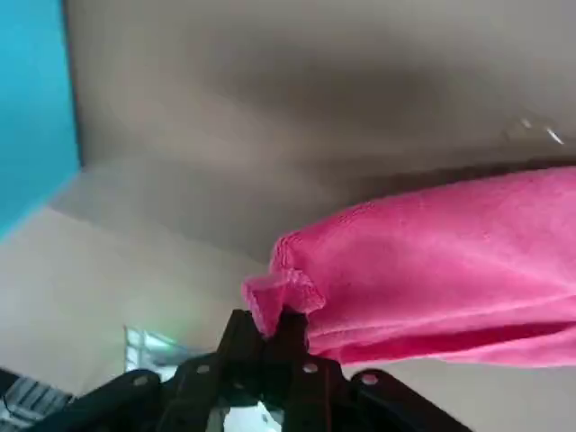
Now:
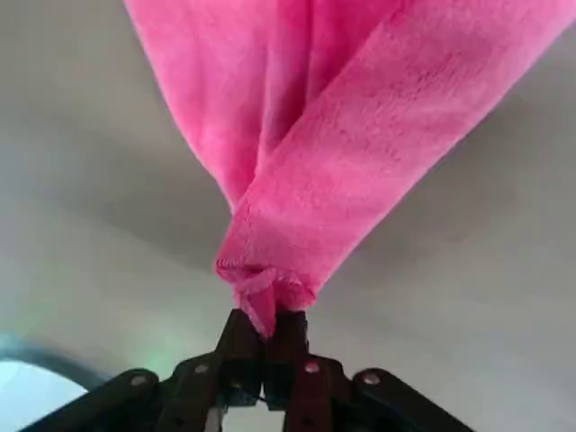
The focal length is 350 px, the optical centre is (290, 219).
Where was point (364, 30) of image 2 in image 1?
out of view
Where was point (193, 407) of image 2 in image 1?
on the gripper
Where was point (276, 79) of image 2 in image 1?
out of view
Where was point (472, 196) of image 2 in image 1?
out of view
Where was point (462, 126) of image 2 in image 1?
out of view
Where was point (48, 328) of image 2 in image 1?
hidden
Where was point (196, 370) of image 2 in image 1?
on the gripper
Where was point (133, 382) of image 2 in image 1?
on the gripper
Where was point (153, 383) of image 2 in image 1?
on the gripper
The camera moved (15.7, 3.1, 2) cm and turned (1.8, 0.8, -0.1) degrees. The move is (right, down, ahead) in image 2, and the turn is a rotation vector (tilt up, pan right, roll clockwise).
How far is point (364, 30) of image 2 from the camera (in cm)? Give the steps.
Same point in image 1: out of view, so can't triangulate
Depth by eye ~ 12.7 cm
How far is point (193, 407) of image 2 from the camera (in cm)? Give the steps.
Same point in image 1: it moves with the camera, so can't triangulate
Depth by eye ~ 8.3 cm
